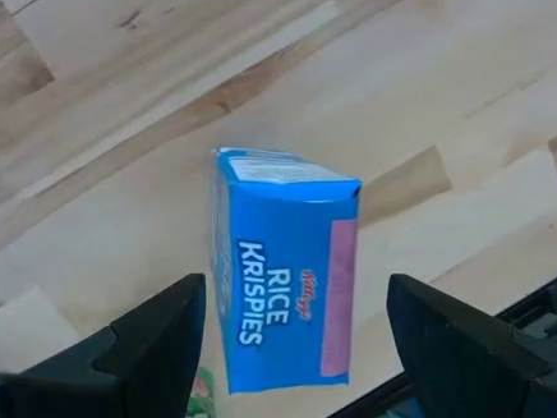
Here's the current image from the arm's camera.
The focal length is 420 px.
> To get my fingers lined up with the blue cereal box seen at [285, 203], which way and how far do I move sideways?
Left by 4 mm
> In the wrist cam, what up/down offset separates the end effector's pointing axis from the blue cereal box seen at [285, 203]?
Up by 19 mm
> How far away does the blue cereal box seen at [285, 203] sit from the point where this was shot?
122 mm
